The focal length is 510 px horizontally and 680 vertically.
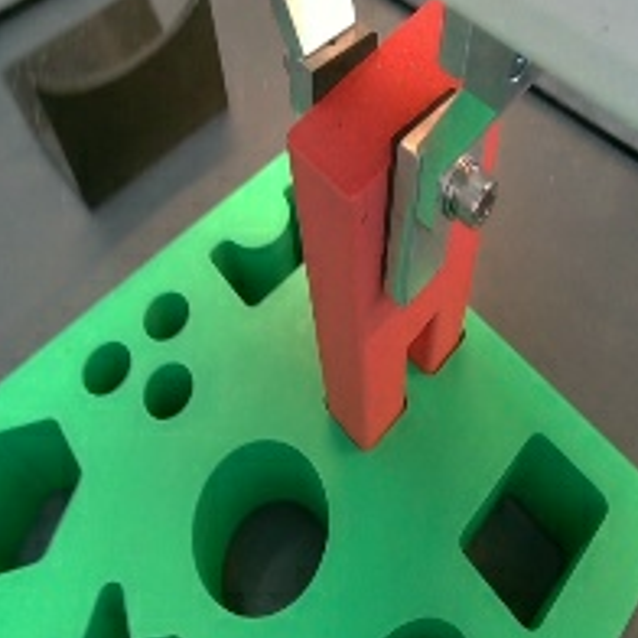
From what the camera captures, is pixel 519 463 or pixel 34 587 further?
pixel 519 463

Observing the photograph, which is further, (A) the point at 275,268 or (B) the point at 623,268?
(B) the point at 623,268

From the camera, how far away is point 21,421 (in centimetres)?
22.5

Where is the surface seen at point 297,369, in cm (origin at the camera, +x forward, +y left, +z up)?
(22.4, 0.9, -1.7)

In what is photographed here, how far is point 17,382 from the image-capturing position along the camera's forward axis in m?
0.234

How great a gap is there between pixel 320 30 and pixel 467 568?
0.471 ft

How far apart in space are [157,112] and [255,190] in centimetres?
12.1

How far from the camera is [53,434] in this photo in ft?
0.756

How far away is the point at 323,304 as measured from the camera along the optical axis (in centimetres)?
15.6

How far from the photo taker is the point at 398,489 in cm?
19.6

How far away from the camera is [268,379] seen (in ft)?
0.730

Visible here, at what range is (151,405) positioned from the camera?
0.232 meters

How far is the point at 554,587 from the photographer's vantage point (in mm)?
205

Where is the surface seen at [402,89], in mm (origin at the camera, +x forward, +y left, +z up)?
(131, -21, 44)

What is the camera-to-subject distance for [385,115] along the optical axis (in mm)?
127

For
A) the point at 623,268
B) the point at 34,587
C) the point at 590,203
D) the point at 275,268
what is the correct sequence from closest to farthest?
the point at 34,587 < the point at 275,268 < the point at 623,268 < the point at 590,203

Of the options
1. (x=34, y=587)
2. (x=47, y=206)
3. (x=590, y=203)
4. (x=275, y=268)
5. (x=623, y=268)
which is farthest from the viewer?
(x=47, y=206)

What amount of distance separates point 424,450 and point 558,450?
0.054 meters

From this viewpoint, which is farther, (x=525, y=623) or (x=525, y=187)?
(x=525, y=187)

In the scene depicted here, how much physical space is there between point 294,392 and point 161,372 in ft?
0.208

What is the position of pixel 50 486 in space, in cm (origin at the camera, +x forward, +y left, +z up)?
(25.3, 13.2, -6.2)

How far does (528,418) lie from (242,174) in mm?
235

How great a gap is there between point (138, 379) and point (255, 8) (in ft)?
1.060
